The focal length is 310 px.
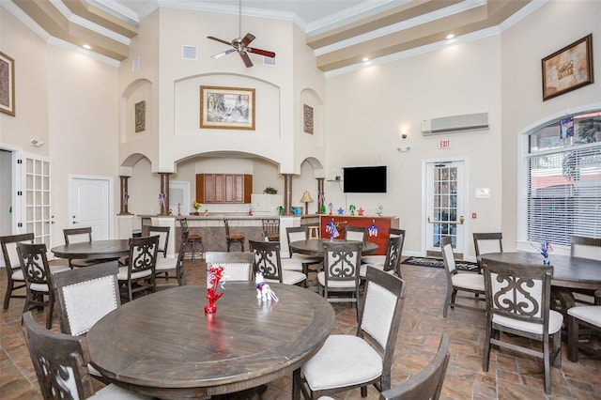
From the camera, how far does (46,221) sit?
21.3 feet

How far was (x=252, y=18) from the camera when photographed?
285 inches

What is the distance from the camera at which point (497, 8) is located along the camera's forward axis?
573cm

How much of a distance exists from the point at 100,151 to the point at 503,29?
937 cm

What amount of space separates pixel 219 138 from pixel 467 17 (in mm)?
5834

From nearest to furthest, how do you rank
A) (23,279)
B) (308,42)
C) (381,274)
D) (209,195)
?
(381,274) < (23,279) < (308,42) < (209,195)

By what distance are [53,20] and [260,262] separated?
6538 mm

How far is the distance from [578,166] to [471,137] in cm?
223

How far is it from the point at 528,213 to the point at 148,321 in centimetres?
634

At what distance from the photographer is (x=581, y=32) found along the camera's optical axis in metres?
4.43

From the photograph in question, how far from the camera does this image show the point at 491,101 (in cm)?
643

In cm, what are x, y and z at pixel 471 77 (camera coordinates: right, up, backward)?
(370, 264, -667)

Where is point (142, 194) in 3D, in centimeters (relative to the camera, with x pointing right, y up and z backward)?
(-442, 14, -862)

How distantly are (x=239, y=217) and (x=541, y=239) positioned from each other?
588cm

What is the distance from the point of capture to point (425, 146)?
7.23m

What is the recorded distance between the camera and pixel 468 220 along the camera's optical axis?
6.70 metres

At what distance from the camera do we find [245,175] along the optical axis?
31.9ft

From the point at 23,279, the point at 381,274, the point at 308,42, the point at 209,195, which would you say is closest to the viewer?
the point at 381,274

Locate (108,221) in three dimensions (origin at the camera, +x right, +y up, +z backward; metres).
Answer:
(-4.83, -0.53, -7.78)

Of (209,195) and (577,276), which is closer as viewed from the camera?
(577,276)

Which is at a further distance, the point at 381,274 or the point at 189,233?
the point at 189,233

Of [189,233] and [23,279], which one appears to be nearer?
[23,279]

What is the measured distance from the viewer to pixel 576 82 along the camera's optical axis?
4.47 meters
